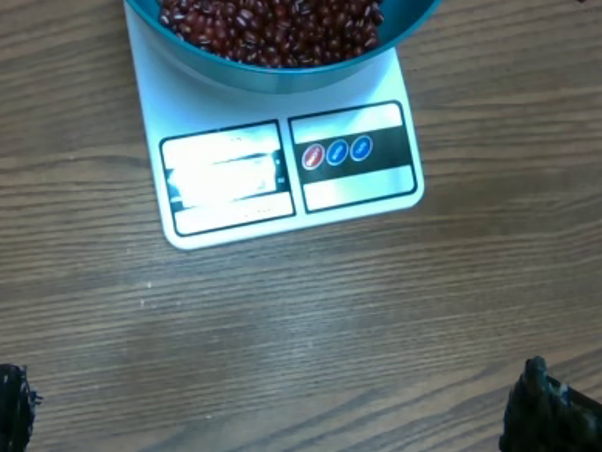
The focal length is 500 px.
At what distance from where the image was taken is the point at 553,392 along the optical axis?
85 millimetres

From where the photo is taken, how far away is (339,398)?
289mm

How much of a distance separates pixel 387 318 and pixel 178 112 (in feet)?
0.556

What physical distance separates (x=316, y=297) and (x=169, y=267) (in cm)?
8.7

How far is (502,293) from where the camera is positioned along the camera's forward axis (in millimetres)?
312

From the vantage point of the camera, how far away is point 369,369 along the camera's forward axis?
29.4 centimetres

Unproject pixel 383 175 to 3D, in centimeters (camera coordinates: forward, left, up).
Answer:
(29.5, -4.7, 2.9)

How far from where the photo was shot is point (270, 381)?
28.5 centimetres

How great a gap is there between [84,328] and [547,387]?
25.1cm

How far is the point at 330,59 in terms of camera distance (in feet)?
0.848

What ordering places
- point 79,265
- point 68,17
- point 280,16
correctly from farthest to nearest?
1. point 68,17
2. point 79,265
3. point 280,16

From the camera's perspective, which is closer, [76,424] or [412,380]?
[76,424]

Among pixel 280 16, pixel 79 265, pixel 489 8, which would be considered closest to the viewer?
pixel 280 16

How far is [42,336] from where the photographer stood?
0.272 meters

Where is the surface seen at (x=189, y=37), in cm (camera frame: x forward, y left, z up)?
(25.1, 5.7, 9.6)

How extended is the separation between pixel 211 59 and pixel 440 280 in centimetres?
18.8

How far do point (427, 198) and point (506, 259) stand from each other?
61mm

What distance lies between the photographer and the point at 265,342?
0.288 metres

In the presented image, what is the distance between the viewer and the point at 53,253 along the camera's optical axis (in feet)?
0.915

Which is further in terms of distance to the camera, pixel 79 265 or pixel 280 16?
pixel 79 265

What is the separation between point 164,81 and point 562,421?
0.259 m

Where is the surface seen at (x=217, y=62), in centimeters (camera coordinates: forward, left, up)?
(20.8, 3.5, 6.8)
